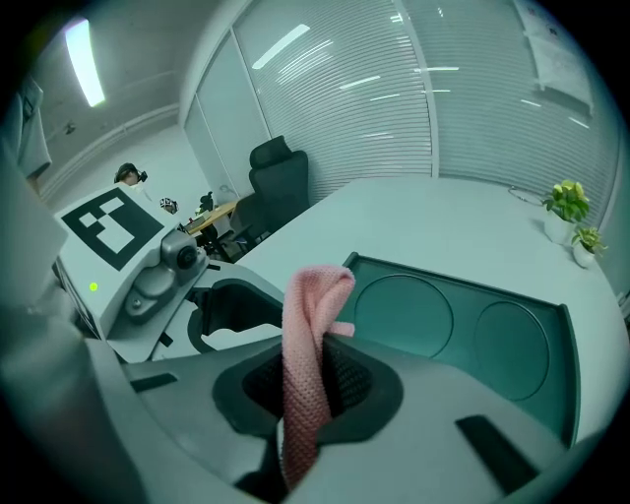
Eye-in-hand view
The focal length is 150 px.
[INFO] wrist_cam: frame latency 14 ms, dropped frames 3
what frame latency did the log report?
14 ms
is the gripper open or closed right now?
closed on something
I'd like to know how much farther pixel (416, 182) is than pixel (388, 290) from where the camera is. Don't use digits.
Forty centimetres.
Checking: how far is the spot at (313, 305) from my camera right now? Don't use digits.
Ten centimetres.
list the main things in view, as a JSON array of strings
["pink cloth", "gripper", "green tray", "white table", "black office chair", "potted plants", "black and white square marker", "person", "window blinds", "ceiling light"]
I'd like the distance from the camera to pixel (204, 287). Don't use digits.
Ten centimetres.
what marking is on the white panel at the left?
black and white square fiducial marker
